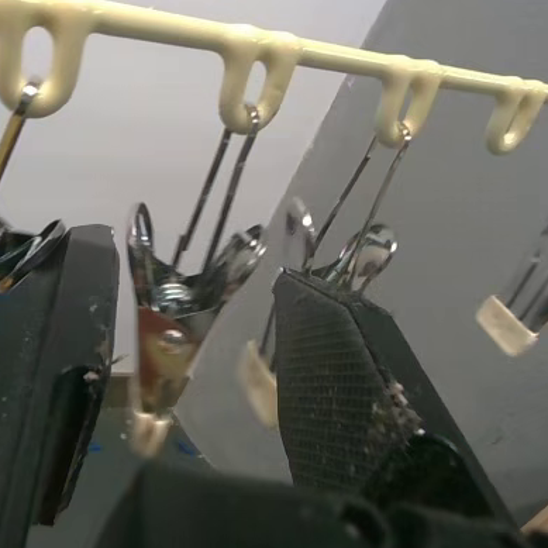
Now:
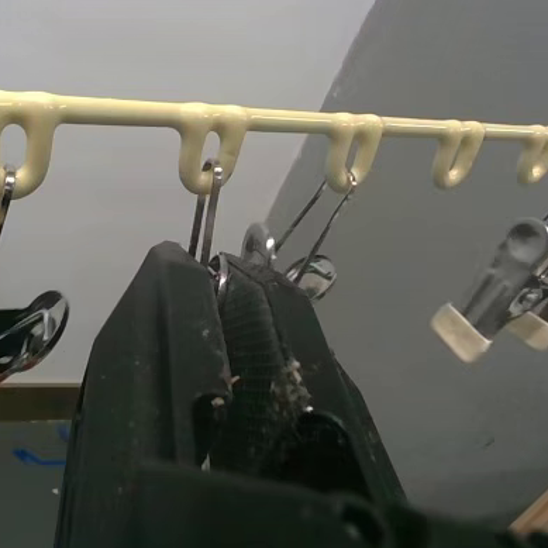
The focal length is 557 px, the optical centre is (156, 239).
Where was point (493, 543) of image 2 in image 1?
on the gripper
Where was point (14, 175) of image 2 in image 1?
moved
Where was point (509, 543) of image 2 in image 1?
on the gripper
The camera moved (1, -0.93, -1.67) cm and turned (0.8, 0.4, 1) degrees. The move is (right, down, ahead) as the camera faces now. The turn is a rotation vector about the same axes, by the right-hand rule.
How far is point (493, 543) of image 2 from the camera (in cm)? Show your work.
In image 1: it moves with the camera, so can't triangulate
Depth ≈ 5.1 cm
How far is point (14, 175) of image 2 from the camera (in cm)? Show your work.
In image 1: it moved, so can't triangulate
Depth ≈ 11.0 cm
